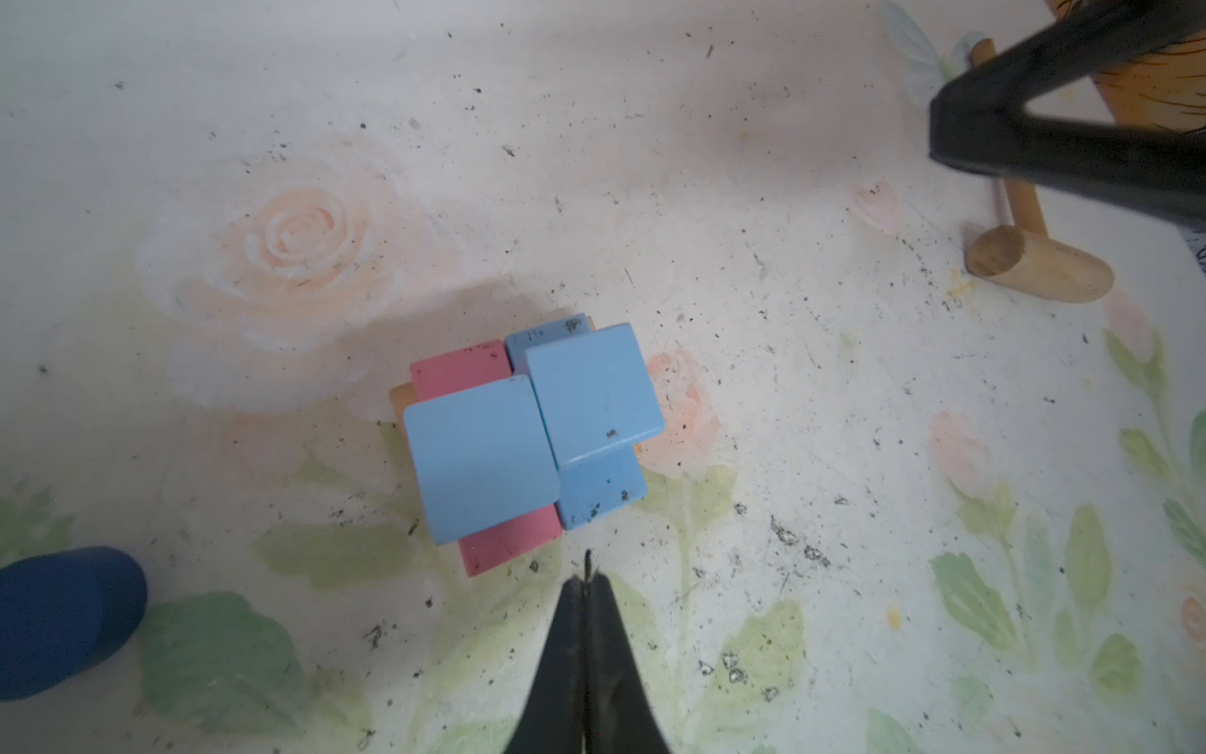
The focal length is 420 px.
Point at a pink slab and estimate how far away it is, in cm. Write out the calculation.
Pixel: (496, 545)
Opposite edges: (462, 559), (559, 522)
Apparent span = √((559 − 462)² + (559 − 522)²) = 104 px
Actual span ≈ 2.8 cm
Distance = focal length × actual span ÷ apparent span = 420 × 2.8 ÷ 104 = 11.3 cm
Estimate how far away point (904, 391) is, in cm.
21.1
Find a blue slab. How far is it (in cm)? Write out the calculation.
Pixel: (479, 443)
Opposite edges: (417, 477), (547, 440)
Apparent span = √((547 − 417)² + (477 − 440)²) = 135 px
Actual span ≈ 2.9 cm
Distance = focal length × actual span ÷ apparent span = 420 × 2.9 ÷ 135 = 9.0 cm
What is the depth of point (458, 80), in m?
0.19
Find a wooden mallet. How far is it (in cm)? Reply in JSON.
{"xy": [1015, 257], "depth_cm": 22.3}
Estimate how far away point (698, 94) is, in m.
0.22
